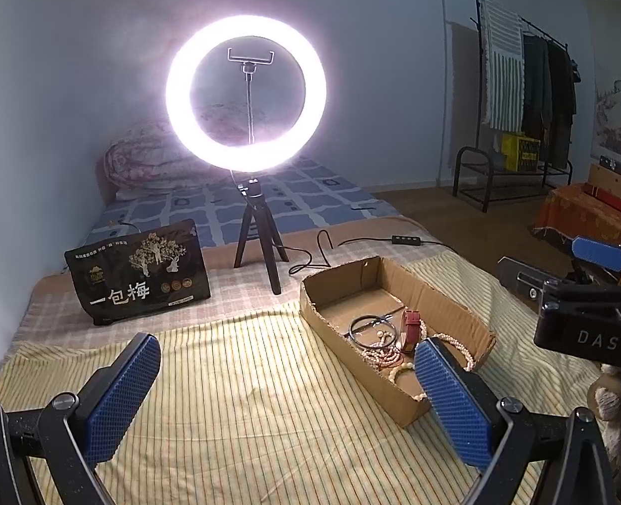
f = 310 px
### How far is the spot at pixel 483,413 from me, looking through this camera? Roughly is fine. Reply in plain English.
68 millimeters, roughly.

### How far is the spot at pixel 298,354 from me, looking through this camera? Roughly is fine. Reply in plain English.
416 millimeters, roughly.

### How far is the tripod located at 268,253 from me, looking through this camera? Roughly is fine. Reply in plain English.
551 millimeters, roughly.

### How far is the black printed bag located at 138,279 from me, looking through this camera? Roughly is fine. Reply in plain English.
458 millimeters, roughly.

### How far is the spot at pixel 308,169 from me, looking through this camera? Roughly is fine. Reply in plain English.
1434 millimeters, roughly.

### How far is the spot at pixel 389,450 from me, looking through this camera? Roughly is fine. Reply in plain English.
282 millimeters, roughly.

